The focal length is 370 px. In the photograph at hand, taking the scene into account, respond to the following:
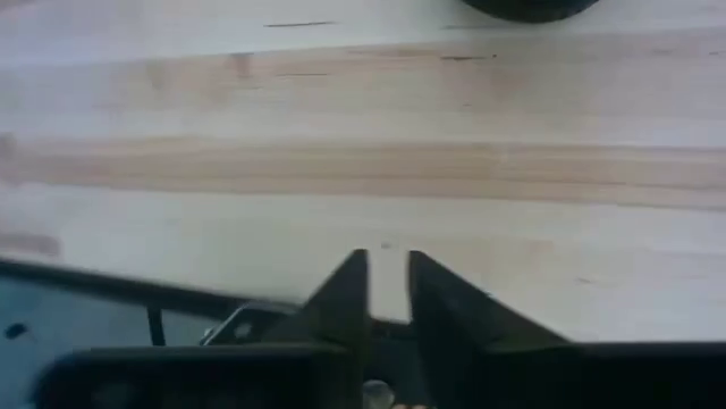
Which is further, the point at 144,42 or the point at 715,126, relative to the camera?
the point at 144,42

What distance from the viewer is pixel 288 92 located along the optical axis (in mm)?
191

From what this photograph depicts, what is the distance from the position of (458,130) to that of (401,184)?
38 mm

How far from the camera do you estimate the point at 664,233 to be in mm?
155

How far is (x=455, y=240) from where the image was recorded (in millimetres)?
183

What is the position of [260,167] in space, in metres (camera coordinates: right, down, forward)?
(-0.055, -0.021, 0.204)

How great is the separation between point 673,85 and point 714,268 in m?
0.08

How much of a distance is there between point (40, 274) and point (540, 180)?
0.34 meters

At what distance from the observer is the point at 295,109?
0.19m

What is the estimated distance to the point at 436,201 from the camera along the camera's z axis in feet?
0.60

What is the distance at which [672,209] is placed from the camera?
0.500 feet

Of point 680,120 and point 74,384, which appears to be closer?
point 74,384

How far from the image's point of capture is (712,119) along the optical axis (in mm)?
141

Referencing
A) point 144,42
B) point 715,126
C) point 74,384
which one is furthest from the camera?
point 144,42

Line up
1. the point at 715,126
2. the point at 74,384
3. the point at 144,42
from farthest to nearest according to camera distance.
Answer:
the point at 144,42, the point at 715,126, the point at 74,384

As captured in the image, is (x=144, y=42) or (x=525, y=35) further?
(x=144, y=42)

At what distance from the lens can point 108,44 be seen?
0.20 metres

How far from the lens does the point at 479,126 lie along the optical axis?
0.17 metres

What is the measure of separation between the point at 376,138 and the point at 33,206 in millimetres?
246

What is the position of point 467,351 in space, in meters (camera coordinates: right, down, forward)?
(0.019, 0.025, 0.064)

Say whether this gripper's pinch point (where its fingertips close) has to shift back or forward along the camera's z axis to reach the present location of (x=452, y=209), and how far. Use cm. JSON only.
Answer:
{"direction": "forward", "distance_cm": 7.1}

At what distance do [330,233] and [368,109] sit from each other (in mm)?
69

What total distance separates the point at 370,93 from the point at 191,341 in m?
0.19

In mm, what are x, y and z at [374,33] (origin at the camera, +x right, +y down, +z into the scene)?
(7, -79, 171)

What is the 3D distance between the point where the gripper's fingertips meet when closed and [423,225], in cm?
8.0

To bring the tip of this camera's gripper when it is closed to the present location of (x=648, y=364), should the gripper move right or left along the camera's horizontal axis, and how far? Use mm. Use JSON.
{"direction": "right", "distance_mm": 17}

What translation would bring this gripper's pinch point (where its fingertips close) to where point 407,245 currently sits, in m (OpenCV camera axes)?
(0.014, 0.002, 0.082)
